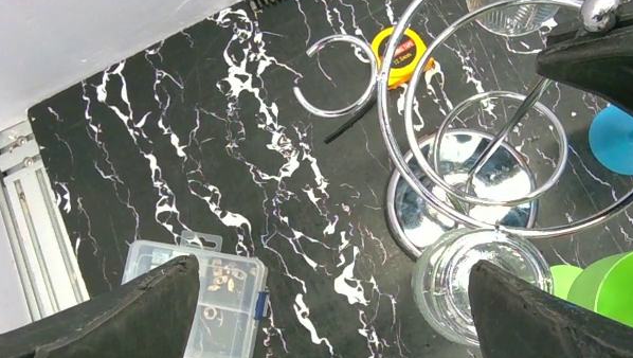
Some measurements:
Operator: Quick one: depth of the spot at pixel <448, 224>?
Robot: 43.8 centimeters.
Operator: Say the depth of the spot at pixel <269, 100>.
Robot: 51.2 centimeters.
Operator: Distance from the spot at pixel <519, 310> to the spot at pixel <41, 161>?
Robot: 57.8 centimeters.
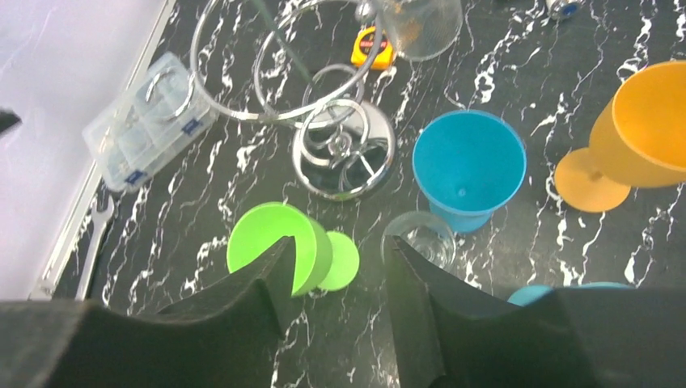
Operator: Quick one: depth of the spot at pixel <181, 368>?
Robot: 5.2 centimeters.
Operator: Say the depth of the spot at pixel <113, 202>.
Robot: 56.7 centimeters.
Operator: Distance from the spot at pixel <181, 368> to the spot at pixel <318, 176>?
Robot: 42.2 centimeters.
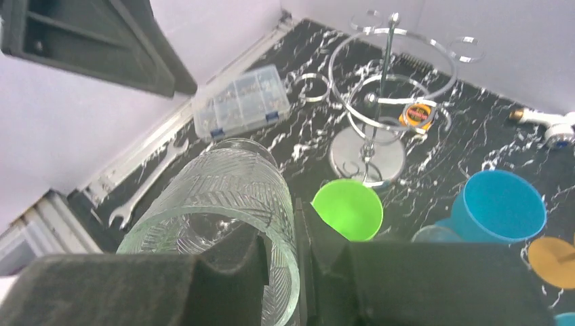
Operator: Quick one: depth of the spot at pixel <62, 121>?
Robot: 56.4 centimeters.
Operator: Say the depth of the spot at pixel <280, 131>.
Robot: 62.6 centimeters.
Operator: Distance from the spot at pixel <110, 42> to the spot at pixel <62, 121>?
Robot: 51.2 centimeters.
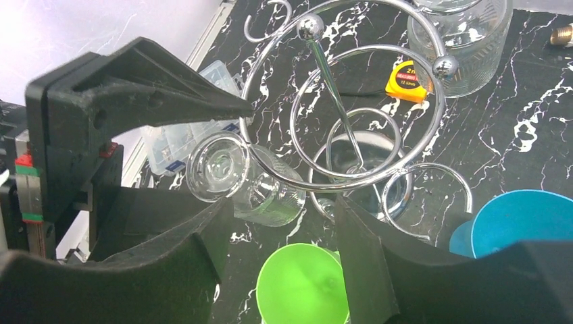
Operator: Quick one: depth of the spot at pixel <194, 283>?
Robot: 9.0 centimeters.
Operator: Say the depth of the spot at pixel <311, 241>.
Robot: 42.1 centimeters.
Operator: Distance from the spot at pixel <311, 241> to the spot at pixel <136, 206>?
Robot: 26.8 centimeters.
